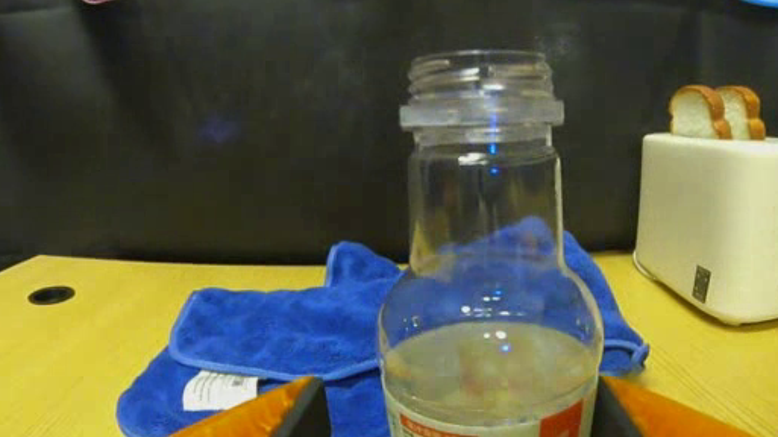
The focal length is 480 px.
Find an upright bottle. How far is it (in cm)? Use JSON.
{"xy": [487, 383], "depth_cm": 9.9}
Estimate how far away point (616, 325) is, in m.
0.264
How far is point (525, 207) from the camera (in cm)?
10.6
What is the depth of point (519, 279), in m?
0.108
